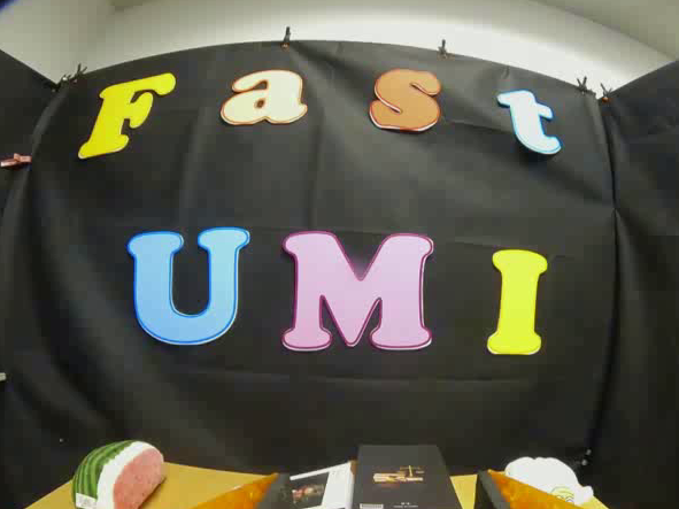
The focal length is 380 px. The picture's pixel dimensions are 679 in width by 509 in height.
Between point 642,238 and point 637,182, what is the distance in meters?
0.225

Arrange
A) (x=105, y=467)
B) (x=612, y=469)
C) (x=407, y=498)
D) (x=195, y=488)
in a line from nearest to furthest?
1. (x=407, y=498)
2. (x=105, y=467)
3. (x=195, y=488)
4. (x=612, y=469)

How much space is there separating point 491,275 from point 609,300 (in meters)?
0.433

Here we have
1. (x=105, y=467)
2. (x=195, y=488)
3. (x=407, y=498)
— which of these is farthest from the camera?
(x=195, y=488)

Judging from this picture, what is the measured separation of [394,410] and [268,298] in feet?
1.516

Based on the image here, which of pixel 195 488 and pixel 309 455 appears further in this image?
pixel 309 455

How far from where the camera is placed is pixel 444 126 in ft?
3.322

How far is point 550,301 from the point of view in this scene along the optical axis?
93.6cm

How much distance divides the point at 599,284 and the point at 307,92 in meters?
1.086

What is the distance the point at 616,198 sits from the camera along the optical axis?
1.013 meters

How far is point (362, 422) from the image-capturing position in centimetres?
87.1

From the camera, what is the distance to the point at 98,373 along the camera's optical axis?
0.853 meters

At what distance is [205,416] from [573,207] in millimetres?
1263

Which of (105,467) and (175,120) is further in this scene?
(175,120)

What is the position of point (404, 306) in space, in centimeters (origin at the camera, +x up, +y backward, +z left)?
(-14.7, -92.5, -16.3)

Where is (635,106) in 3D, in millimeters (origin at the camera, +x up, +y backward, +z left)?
(683, -925, -981)

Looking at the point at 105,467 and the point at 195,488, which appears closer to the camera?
the point at 105,467

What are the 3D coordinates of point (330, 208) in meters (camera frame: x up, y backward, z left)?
(0.136, -0.958, 0.025)

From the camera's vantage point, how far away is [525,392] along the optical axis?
35.08 inches

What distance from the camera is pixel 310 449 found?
0.852 metres

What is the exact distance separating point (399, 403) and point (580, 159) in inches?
41.08

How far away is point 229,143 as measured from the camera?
0.983 meters

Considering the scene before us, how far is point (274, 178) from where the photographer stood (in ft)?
3.177
